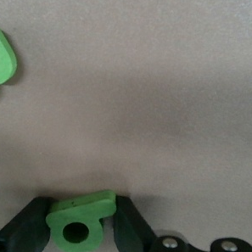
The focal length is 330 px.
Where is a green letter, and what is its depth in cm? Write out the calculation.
Location: (80, 216)
Endpoints: (78, 197), (90, 250)
Apparent size = √((90 - 78)² + (250 - 197)²) = 54 px
Real size ≈ 2.5 cm
Distance from the camera = focal length · real size / apparent size = 330 · 2.5 / 54 = 15.3 cm
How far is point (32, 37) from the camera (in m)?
0.137
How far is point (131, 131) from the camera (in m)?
0.144
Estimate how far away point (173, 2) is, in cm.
13.2
